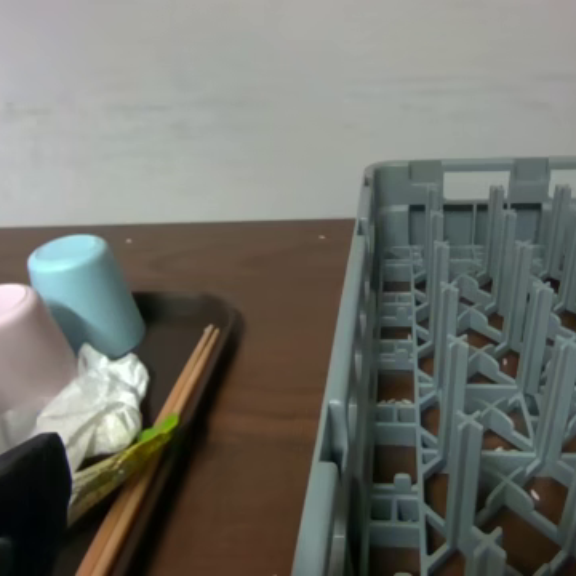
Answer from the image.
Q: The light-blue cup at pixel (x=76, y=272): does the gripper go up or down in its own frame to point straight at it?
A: down
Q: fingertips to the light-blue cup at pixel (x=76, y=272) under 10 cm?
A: no
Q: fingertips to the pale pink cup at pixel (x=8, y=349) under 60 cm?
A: yes
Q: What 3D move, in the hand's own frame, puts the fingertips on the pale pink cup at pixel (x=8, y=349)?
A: left 19.8 cm / down 9.1 cm / forward 19.0 cm
